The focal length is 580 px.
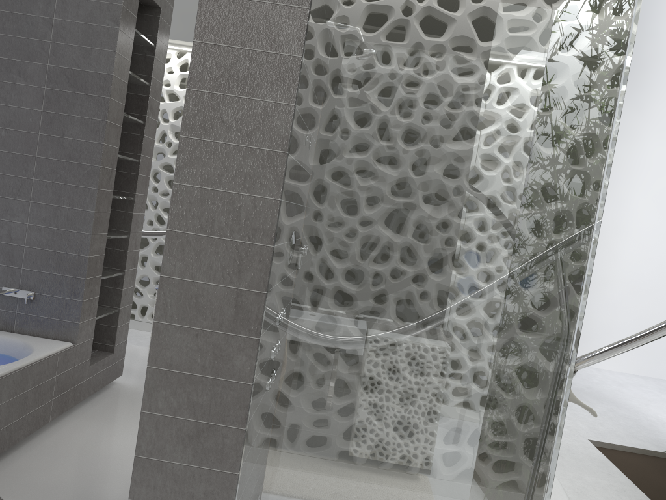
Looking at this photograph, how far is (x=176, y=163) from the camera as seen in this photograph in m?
1.63

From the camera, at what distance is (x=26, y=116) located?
3.37 meters

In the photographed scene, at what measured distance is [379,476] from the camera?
1.65 metres

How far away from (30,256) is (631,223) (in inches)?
310

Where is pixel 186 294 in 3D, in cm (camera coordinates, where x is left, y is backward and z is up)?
(42, -165, -13)

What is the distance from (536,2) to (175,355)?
4.61 feet

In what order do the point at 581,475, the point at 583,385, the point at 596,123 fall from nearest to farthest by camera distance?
the point at 596,123, the point at 581,475, the point at 583,385

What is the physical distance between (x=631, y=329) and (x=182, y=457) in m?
8.31

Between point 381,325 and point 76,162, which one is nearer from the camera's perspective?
point 381,325

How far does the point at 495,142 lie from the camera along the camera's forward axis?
5.22 feet

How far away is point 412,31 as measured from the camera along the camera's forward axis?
1585mm

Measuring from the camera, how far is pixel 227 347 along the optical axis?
5.42 ft

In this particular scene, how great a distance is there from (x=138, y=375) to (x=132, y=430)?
104 cm

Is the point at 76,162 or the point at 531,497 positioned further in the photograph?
the point at 76,162

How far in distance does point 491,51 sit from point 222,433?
131 cm

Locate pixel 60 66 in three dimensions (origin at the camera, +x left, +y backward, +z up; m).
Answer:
(1.58, -3.35, 1.07)

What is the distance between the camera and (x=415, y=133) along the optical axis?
5.24 ft

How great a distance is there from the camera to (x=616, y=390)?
285 inches

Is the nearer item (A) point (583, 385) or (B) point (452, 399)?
(B) point (452, 399)

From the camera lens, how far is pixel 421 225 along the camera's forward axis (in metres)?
1.61

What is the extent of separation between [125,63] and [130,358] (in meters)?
2.50

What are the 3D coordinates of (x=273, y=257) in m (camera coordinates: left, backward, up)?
(0.17, -1.64, -0.02)

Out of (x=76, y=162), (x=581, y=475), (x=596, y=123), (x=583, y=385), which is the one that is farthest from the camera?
(x=583, y=385)
